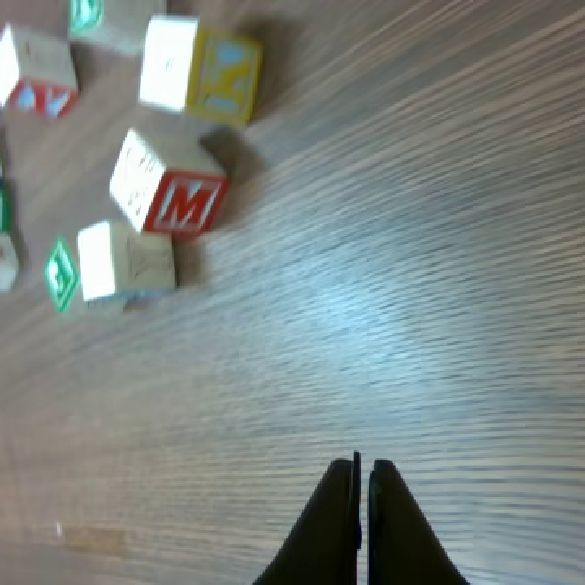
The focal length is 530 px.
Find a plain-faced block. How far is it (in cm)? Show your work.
Position in the image: (34, 73)
Opposite edges: (27, 109), (44, 35)
Size in the image = sqrt((44 - 27)^2 + (109 - 35)^2) = 76 px
Real size: about 4.0 cm
Depth = focal length * real size / size in the image = 530 * 4.0 / 76 = 27.9 cm
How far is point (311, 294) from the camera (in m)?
0.191
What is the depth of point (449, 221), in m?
0.156
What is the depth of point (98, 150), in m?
0.280
